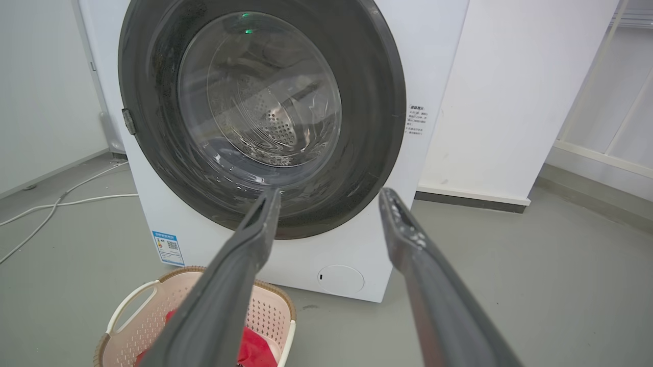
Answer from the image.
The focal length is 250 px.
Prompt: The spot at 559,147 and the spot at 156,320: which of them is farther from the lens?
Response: the spot at 559,147

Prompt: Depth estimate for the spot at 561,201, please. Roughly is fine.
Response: 125 centimetres

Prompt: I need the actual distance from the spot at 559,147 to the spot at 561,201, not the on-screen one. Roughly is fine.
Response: 30 centimetres

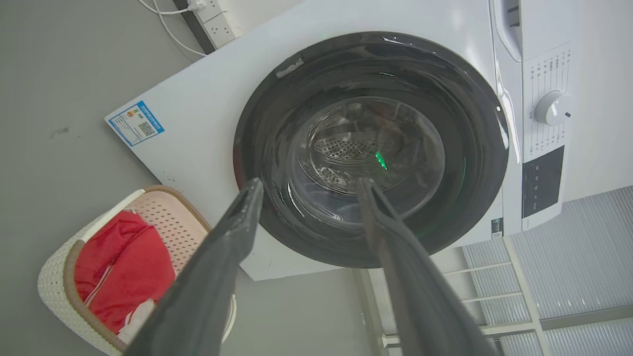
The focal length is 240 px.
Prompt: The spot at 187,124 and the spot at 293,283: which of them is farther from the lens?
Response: the spot at 293,283

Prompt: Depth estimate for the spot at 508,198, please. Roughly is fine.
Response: 52 centimetres

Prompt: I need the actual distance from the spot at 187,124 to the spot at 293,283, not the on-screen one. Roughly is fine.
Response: 84 centimetres

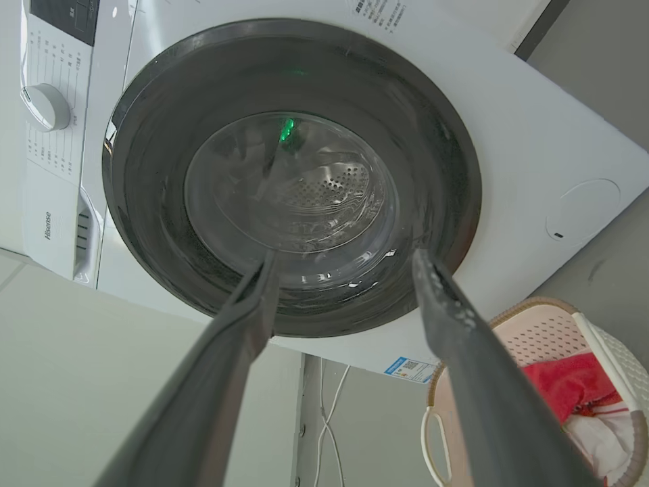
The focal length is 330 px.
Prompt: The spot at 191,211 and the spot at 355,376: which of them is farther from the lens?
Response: the spot at 355,376

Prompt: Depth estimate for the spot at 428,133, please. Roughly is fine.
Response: 38 centimetres

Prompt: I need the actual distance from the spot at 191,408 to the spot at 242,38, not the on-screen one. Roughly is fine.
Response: 34 centimetres

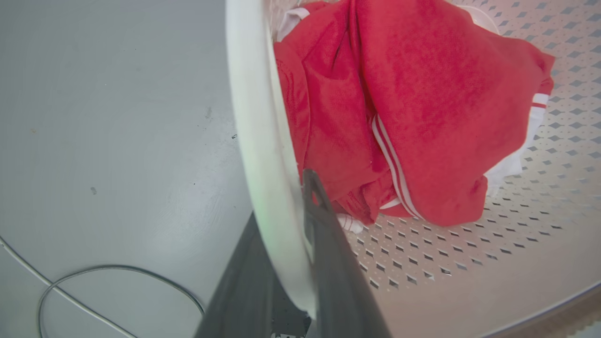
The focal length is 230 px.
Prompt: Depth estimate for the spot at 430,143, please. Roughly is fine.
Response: 19 centimetres

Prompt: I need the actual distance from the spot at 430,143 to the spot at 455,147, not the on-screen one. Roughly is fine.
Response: 2 centimetres

